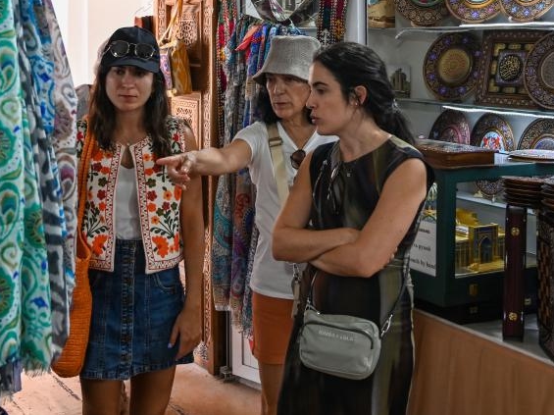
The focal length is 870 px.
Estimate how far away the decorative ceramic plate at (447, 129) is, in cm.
512.5
